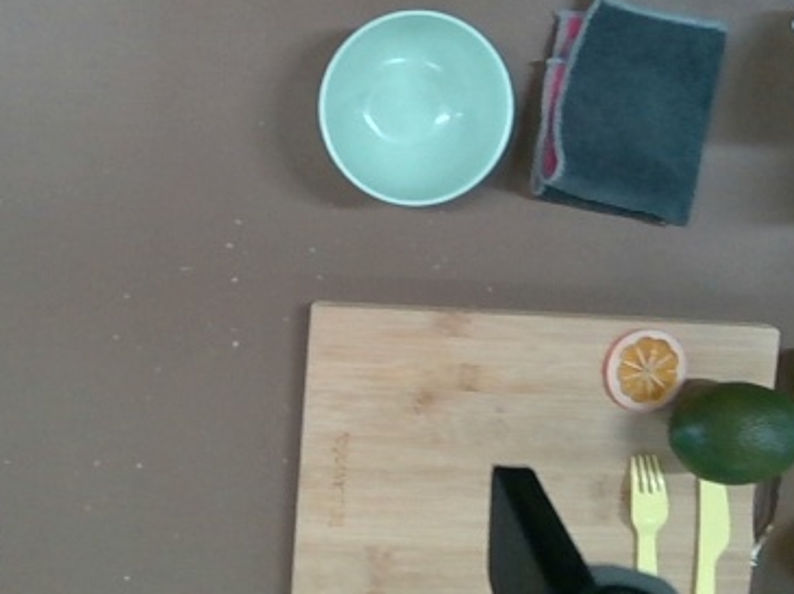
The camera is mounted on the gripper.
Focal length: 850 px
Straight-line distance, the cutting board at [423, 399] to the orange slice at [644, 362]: 6.1in.
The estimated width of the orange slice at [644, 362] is 2.2in.
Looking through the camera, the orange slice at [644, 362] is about 22.6in away.
